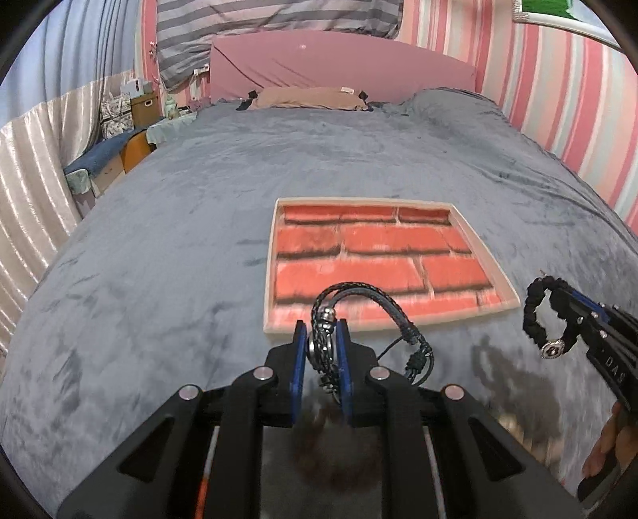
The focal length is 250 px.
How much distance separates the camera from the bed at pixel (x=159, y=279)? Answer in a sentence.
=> Looking through the camera, the bed at pixel (x=159, y=279) is about 11.6 inches away.
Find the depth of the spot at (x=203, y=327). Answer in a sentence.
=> From where the picture was taken, the spot at (x=203, y=327) is about 9.9 inches away.
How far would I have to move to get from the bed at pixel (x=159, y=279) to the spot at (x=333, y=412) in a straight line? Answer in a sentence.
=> The direct distance between the bed at pixel (x=159, y=279) and the spot at (x=333, y=412) works out to 11.1 inches.
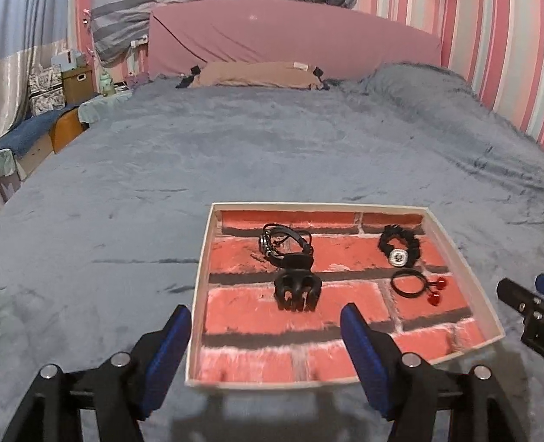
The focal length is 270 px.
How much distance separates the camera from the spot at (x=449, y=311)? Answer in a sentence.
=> Looking through the camera, the spot at (x=449, y=311) is about 10.2 inches away.
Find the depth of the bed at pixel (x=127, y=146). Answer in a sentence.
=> From where the picture was taken, the bed at pixel (x=127, y=146) is about 22.6 inches away.
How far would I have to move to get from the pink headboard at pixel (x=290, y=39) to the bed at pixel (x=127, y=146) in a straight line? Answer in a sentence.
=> The direct distance between the pink headboard at pixel (x=290, y=39) and the bed at pixel (x=127, y=146) works out to 51.2 inches.
